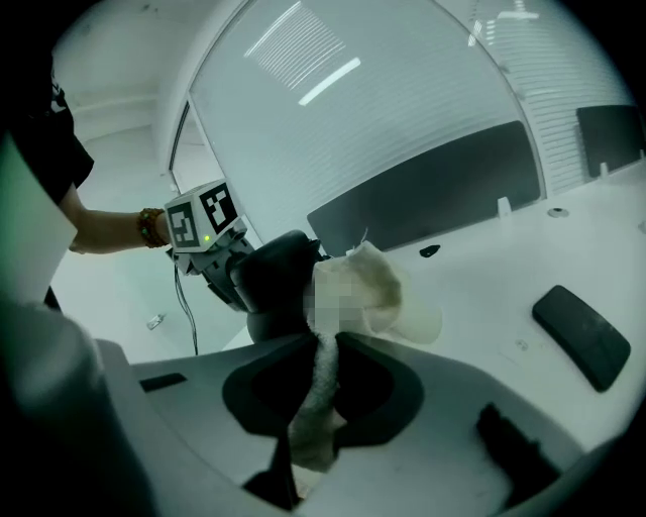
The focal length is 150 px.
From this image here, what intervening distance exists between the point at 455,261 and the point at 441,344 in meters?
0.22

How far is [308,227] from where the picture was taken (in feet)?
2.19

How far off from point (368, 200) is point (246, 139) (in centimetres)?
64.3

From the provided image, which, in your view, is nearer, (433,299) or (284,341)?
(284,341)

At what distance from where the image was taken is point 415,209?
1.395ft

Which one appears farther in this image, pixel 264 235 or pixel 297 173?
pixel 264 235

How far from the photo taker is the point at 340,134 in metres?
0.44

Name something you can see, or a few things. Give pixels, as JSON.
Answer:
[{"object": "cloth", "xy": [389, 289]}]

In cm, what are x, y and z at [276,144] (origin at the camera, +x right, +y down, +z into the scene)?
(-20.2, -46.8, 53.9)

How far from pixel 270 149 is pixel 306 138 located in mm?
185

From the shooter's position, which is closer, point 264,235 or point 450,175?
point 450,175

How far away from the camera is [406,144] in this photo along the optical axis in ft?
1.23

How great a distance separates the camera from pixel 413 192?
1.324ft

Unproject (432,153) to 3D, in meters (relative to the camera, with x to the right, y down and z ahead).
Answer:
(0.303, -0.289, 0.327)

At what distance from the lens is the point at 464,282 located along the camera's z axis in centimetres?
23.0

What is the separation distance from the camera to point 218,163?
0.71 m

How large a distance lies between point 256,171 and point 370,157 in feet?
1.70

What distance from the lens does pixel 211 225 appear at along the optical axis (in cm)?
15.0
